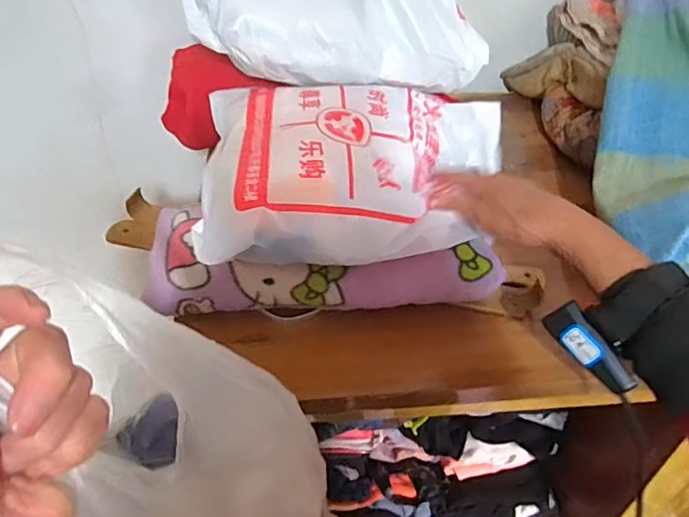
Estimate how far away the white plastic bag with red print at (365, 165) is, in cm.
47.9
